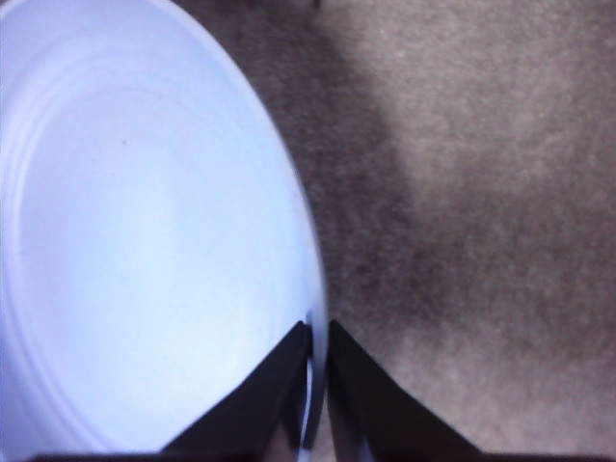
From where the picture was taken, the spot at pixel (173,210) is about sixteen centimetres away.
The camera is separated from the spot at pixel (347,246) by thirteen centimetres.
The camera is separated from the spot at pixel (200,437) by seven centimetres.
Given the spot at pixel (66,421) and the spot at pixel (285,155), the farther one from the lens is the spot at pixel (66,421).
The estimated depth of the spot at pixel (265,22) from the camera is fourteen centimetres.
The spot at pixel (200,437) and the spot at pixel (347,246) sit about seven centimetres from each other.
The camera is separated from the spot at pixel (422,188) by twelve centimetres.
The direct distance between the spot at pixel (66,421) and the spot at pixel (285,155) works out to fifteen centimetres.
